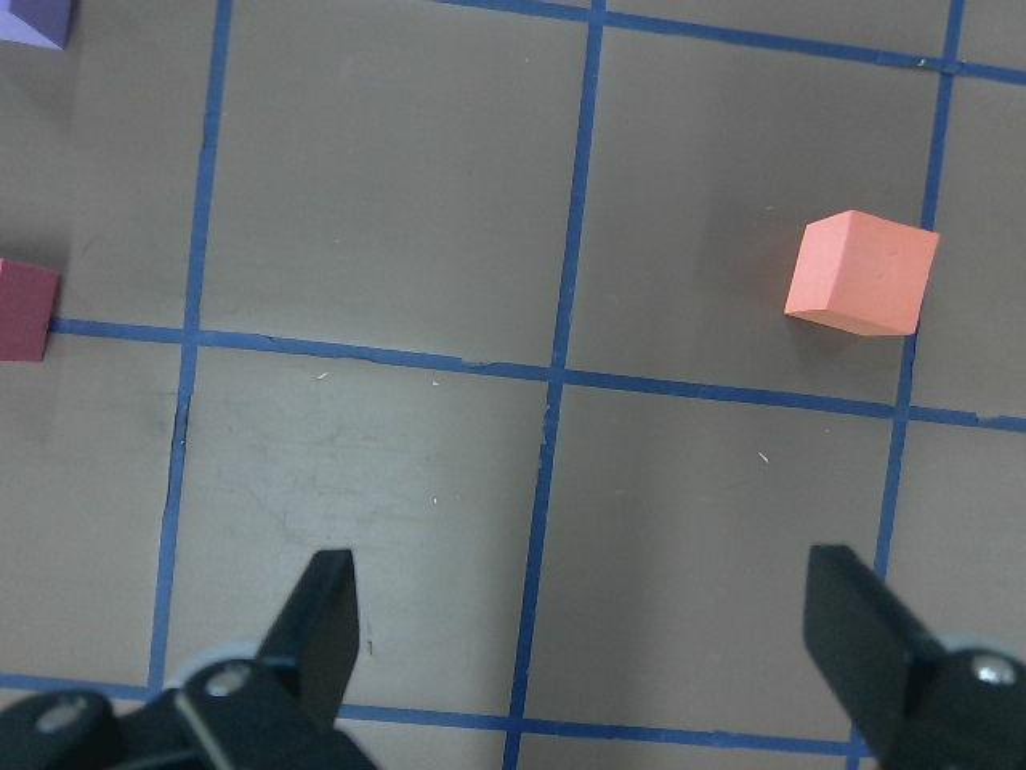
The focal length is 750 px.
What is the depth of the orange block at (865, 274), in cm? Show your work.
True size ≈ 7.9 cm
Edge pixels: (798, 257), (923, 290)
Apparent size = √((923 - 798)² + (290 - 257)²) = 129 px
Depth = focal length · true size / apparent size = 750 · 7.9 / 129 = 45.9 cm
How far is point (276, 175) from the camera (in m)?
0.485
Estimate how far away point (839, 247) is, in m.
0.448
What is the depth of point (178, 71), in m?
0.479
